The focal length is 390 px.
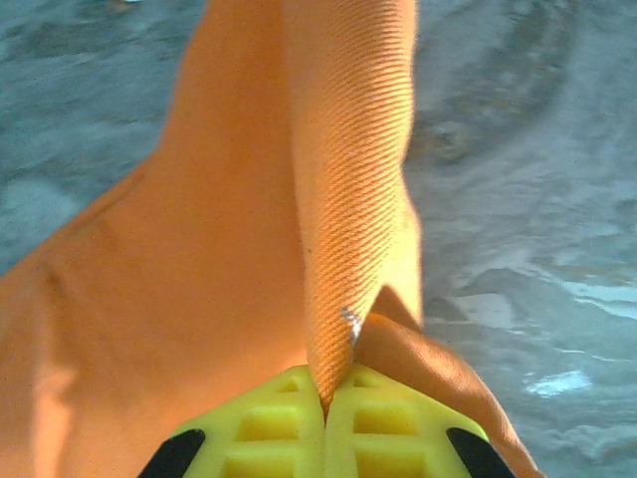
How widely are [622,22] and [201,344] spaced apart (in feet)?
0.986

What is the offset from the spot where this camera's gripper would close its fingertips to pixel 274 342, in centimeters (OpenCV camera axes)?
(-3.0, 3.0, 15.4)

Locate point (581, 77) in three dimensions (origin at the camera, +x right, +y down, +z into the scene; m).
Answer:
(0.135, -0.084, 0.199)

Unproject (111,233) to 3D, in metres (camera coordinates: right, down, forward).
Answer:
(-0.149, -0.004, 0.277)

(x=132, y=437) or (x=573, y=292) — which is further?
(x=132, y=437)

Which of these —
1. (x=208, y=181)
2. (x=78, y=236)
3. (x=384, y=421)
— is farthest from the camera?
(x=78, y=236)

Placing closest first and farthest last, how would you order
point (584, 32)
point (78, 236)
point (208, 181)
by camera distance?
point (584, 32) → point (208, 181) → point (78, 236)

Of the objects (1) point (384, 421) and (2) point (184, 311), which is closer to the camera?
(1) point (384, 421)

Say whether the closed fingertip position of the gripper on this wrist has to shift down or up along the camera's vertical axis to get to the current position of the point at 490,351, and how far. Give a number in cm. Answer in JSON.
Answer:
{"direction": "down", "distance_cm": 2.9}

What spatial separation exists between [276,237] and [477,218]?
120mm

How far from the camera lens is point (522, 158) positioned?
0.209 metres

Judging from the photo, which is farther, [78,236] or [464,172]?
[78,236]

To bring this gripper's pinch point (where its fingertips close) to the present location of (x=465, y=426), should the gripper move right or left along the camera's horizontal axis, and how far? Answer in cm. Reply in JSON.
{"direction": "right", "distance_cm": 2.3}

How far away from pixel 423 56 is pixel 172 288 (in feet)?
0.712

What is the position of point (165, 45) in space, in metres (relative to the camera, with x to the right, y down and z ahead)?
(-0.105, -0.132, 0.262)

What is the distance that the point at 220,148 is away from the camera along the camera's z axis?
250 millimetres

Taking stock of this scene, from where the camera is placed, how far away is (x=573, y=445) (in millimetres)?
214

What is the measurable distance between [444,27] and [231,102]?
13.2cm

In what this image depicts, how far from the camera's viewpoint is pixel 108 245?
27.8cm

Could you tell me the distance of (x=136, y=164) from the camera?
276 mm

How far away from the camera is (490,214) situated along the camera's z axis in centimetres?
21.6

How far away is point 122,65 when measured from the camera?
0.273 m

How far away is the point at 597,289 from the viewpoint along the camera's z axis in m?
0.205

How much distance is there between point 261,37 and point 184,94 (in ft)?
0.207

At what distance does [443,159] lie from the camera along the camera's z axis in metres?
0.220

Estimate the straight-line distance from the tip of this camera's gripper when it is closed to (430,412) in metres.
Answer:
0.032

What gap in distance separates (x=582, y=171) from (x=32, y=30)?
38.6 centimetres
